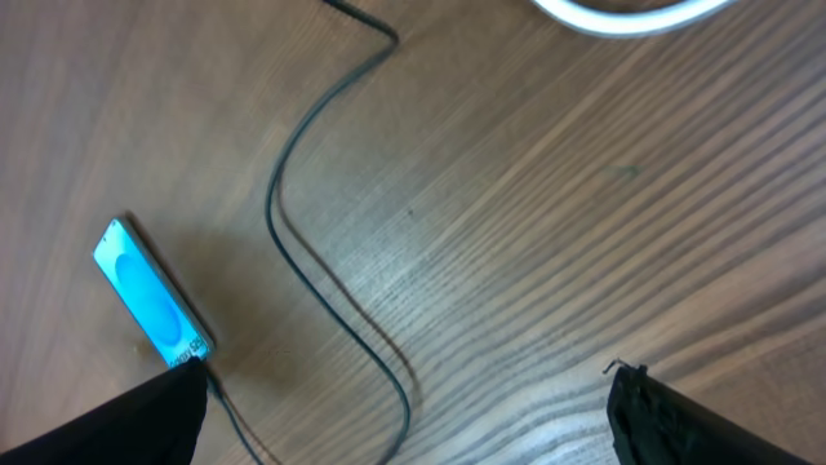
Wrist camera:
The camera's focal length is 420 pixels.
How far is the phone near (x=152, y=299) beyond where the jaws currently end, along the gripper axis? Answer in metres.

Still 0.236 m.

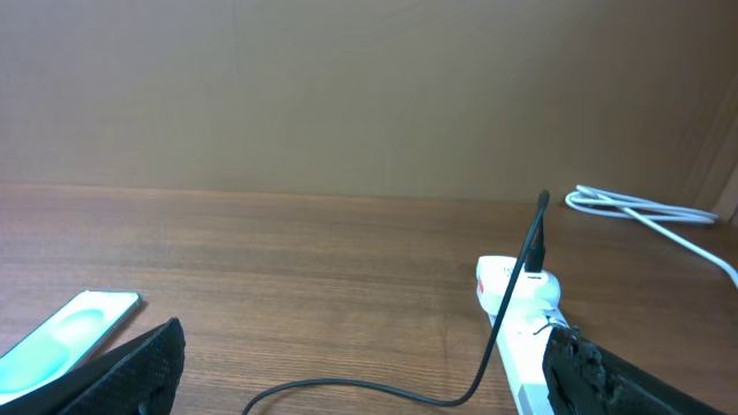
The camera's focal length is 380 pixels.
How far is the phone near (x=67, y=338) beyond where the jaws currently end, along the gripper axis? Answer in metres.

Still 0.185 m.

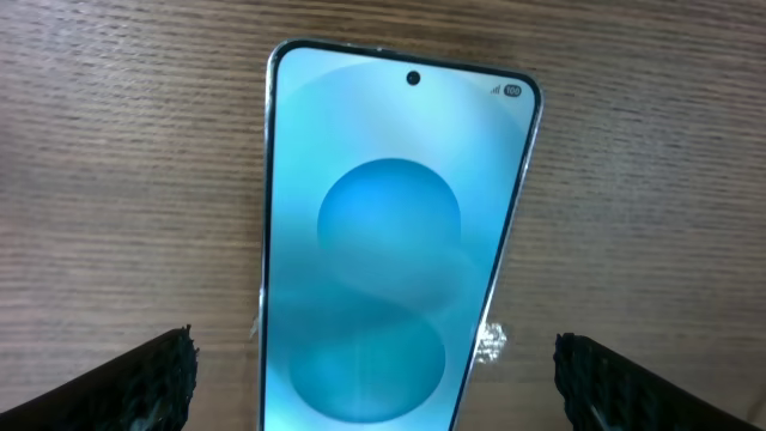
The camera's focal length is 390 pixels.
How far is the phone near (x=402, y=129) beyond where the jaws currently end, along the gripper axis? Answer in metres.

Still 0.030 m.

